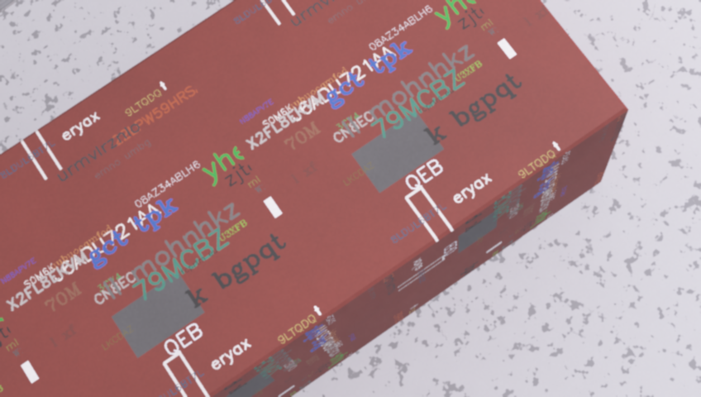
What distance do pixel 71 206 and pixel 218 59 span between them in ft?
0.171

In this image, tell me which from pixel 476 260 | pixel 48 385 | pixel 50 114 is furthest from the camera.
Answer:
pixel 50 114

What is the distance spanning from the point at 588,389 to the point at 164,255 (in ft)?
0.421

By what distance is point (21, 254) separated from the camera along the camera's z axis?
1.048ft

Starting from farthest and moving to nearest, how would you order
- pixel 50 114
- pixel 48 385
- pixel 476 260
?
pixel 50 114
pixel 476 260
pixel 48 385

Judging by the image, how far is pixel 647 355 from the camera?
1.200 feet

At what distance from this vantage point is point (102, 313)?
0.314m

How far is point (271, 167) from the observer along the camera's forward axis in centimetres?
32.0

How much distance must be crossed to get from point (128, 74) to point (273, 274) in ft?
0.212

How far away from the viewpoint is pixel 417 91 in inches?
12.69

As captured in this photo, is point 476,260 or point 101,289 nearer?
point 101,289

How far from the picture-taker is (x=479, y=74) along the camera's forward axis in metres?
0.322

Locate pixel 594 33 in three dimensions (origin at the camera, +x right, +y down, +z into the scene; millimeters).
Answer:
(74, -50, 392)

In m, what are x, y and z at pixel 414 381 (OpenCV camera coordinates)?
(0.018, 0.052, 0.369)

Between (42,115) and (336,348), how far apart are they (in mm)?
123

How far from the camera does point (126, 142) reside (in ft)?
1.066

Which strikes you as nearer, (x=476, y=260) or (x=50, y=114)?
(x=476, y=260)

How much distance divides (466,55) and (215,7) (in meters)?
0.110

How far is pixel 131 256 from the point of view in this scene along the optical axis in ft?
1.040

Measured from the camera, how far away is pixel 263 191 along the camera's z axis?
1.045 feet

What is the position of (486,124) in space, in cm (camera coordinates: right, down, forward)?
(3.3, -1.8, 31.9)

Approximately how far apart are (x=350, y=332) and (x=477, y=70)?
77 millimetres
